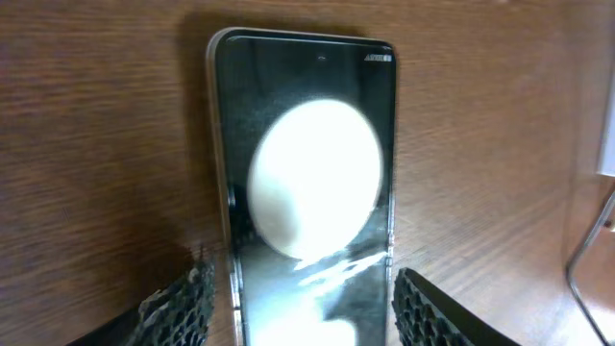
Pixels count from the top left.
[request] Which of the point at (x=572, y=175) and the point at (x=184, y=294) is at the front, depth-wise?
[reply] point at (x=184, y=294)
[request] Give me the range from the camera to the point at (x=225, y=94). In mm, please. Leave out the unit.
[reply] 81
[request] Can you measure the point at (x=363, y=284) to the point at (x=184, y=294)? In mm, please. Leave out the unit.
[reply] 71
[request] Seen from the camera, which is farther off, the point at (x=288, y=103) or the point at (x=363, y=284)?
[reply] point at (x=363, y=284)
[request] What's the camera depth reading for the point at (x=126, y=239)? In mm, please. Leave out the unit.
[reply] 84
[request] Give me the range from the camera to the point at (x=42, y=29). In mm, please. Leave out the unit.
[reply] 68
